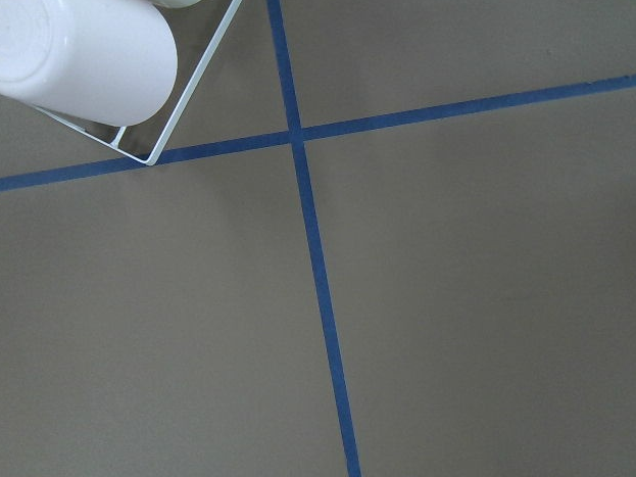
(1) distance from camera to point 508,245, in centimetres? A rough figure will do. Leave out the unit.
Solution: 37
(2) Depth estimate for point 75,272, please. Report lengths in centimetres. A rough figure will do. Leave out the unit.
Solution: 36
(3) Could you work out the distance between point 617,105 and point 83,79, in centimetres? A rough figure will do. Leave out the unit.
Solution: 38
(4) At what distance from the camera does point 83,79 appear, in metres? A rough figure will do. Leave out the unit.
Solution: 0.22
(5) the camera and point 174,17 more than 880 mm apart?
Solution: Nope
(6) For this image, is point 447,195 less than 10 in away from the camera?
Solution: Nope
